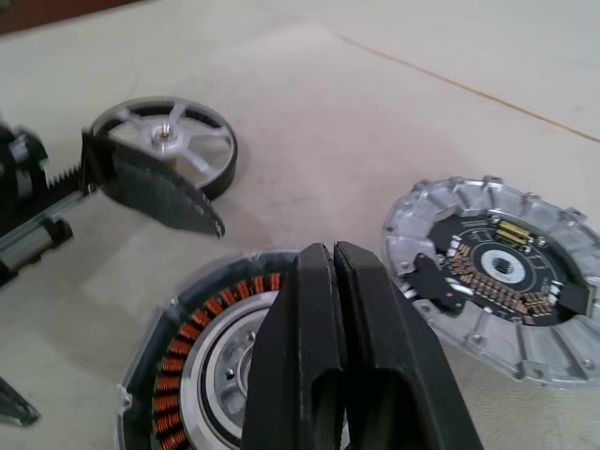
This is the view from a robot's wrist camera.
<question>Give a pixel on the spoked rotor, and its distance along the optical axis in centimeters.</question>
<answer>x=172, y=142, 21.1 cm</answer>
